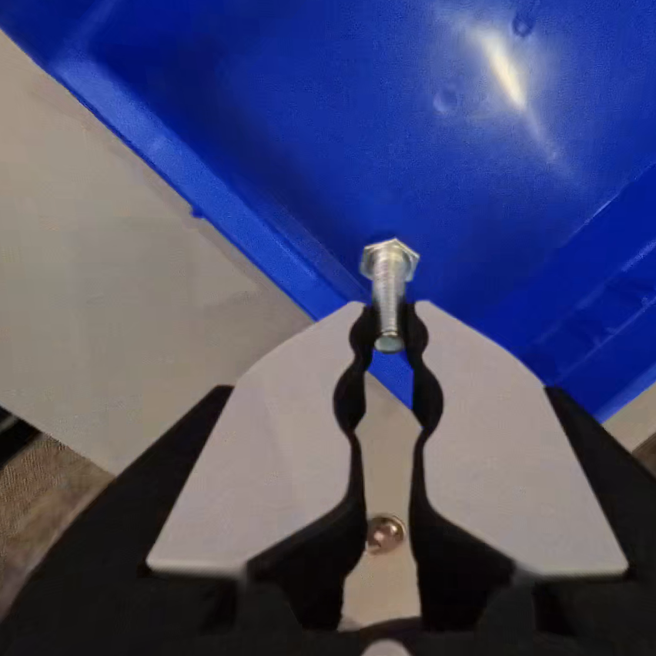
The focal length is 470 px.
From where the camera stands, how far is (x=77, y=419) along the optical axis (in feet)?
0.884

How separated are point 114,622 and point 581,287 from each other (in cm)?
20.4

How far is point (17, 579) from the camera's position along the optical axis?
123.0 centimetres

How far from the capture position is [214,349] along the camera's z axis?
256mm

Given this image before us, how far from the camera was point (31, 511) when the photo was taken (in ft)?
3.812

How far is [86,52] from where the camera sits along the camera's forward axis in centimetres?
17.4

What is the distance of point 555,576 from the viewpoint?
5.7 cm

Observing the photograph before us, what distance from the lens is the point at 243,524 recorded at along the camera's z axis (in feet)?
0.228

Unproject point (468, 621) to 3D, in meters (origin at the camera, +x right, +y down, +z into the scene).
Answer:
(0.094, 0.194, 0.295)

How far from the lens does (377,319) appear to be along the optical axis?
0.127m

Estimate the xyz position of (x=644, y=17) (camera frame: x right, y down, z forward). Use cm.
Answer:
(14.4, -14.0, 20.0)

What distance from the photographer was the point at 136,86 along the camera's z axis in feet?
0.705

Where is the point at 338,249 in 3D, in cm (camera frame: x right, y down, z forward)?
(0.8, -3.8, 23.6)
